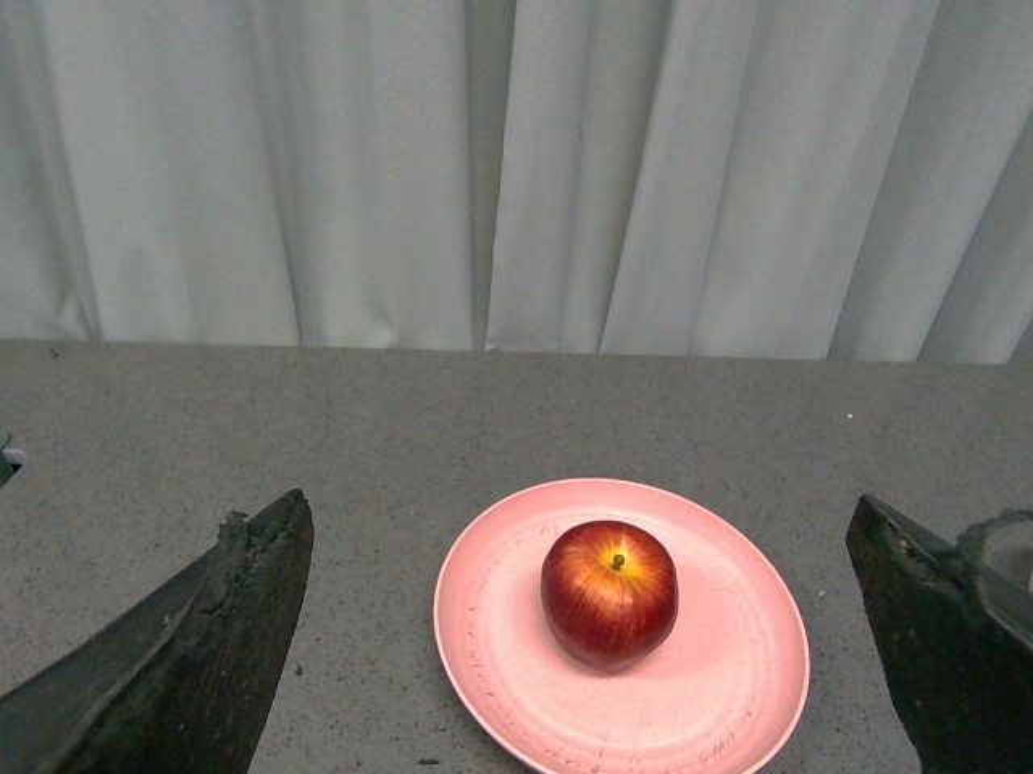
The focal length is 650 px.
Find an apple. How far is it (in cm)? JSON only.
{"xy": [607, 573], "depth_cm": 35.9}
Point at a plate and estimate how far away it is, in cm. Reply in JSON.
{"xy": [712, 702], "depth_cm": 36.6}
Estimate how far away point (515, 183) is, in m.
0.592
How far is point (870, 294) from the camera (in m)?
0.716
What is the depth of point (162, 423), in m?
0.565
